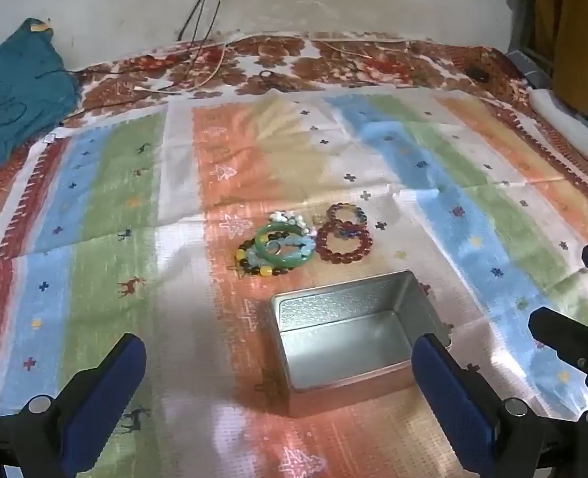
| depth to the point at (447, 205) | 47.7 centimeters |
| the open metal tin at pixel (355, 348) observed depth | 31.3 centimeters |
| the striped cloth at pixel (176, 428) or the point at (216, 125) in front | the striped cloth at pixel (176, 428) |
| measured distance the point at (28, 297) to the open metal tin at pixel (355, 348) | 40.8 centimeters |
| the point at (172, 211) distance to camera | 44.2 centimeters |
